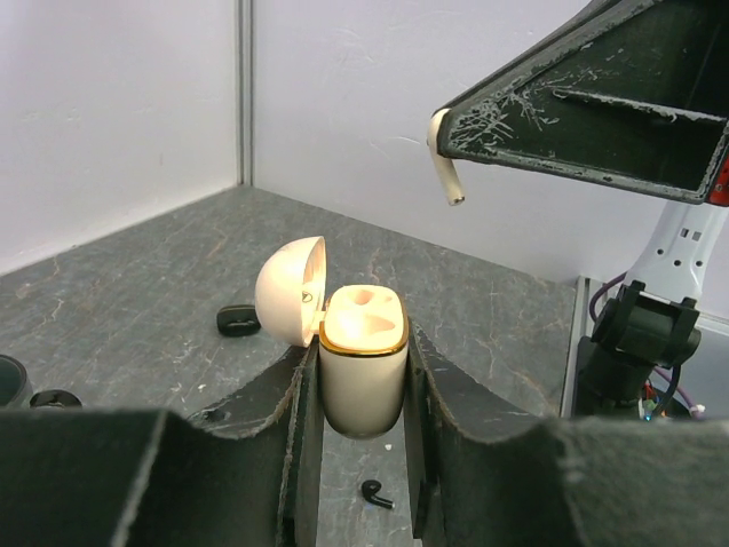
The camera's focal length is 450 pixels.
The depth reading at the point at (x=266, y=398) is 8.5 cm.
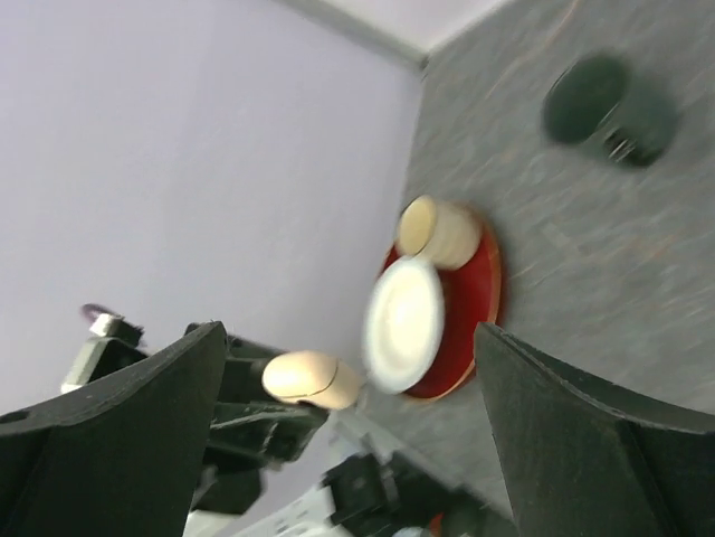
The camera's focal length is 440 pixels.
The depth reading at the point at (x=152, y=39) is 70.5 cm.
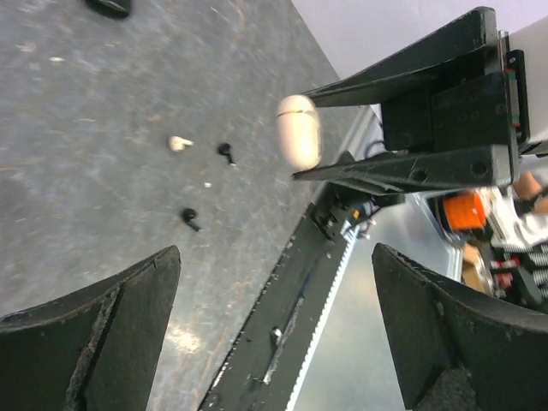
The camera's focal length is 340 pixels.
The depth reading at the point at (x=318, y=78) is 68.2 cm.
